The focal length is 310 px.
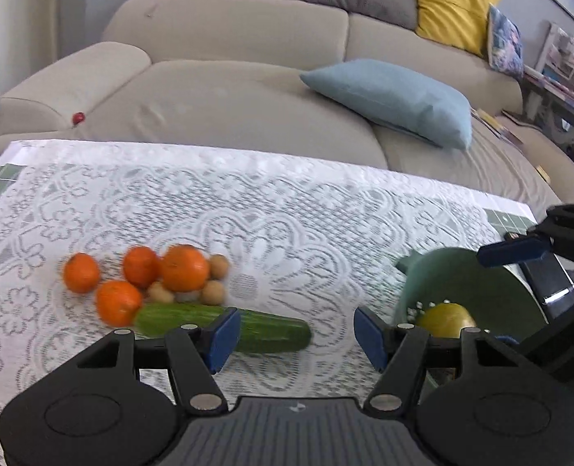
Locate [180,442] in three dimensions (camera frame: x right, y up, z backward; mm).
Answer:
(-21, -40, -46)

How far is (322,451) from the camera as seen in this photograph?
1.79 inches

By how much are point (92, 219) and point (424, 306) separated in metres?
0.437

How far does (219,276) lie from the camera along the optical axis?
1.020 feet

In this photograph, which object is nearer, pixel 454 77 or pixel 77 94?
pixel 77 94

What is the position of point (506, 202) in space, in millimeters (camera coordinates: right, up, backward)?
(513, 75, -584)

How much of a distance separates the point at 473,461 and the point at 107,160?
561 mm

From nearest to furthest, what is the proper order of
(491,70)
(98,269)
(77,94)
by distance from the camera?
1. (98,269)
2. (77,94)
3. (491,70)

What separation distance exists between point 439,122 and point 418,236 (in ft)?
1.202

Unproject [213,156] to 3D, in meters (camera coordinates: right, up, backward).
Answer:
(-0.124, 0.129, -0.494)

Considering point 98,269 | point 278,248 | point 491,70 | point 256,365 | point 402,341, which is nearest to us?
point 402,341

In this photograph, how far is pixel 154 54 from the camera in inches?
38.18

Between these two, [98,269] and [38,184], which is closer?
[98,269]

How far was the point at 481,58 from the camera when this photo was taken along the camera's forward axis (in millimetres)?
1045

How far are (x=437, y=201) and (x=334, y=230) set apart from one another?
0.792ft

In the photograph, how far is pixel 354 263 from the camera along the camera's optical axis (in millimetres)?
370

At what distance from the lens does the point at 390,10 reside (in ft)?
3.149

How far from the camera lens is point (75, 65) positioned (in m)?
0.661

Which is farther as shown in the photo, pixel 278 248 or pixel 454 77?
pixel 454 77

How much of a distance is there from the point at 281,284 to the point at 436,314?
16.6 centimetres

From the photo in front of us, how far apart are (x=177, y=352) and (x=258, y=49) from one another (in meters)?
1.173

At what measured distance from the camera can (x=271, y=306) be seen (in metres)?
0.309

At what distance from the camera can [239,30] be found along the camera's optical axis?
3.160 feet
